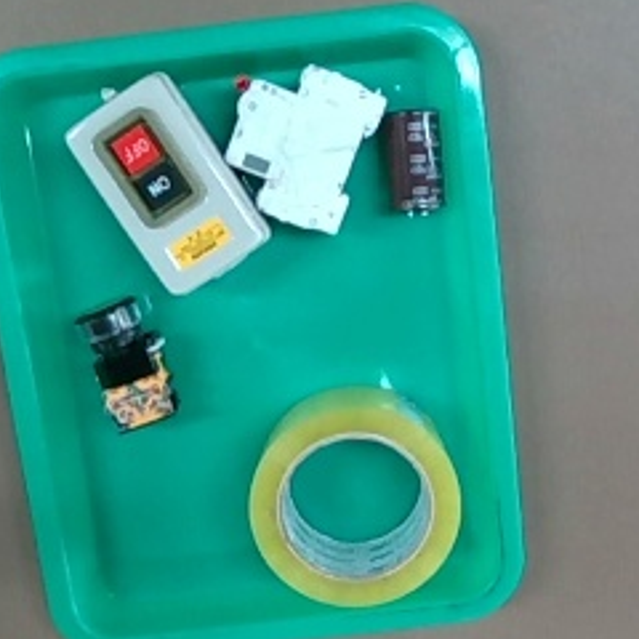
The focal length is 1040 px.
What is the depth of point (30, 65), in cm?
51.3
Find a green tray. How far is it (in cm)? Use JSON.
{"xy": [379, 304], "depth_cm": 56.7}
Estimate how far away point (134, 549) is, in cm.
59.1
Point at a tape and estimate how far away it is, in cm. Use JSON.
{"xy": [355, 573], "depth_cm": 55.2}
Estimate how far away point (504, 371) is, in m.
0.550
